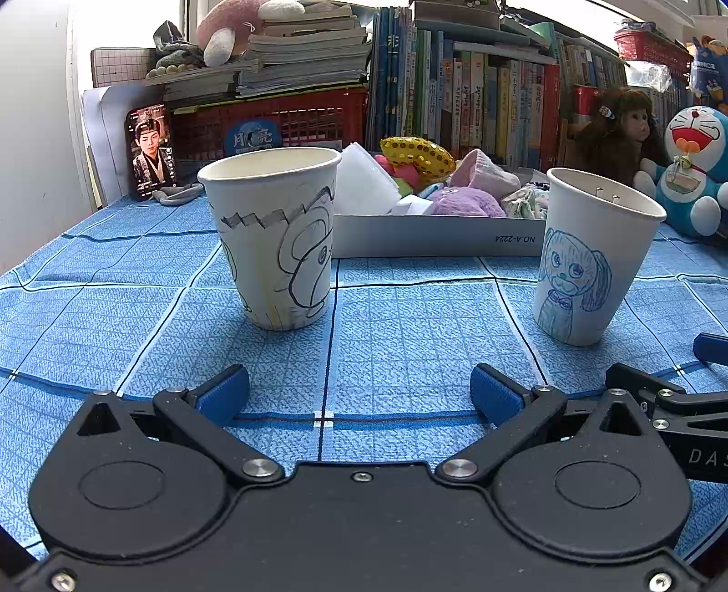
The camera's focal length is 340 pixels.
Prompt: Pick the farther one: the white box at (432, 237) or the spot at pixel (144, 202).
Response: spot at pixel (144, 202)

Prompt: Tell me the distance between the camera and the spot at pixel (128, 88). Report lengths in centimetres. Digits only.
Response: 39.6

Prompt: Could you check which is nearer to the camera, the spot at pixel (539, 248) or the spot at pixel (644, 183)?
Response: spot at pixel (539, 248)

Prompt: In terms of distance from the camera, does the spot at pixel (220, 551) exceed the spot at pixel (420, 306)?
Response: No

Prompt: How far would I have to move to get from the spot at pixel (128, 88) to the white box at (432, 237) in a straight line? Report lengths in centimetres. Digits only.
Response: 55.6

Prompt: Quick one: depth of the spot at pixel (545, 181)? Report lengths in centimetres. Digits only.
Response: 41.3

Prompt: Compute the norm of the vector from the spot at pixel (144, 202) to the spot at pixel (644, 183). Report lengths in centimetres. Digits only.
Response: 79.7

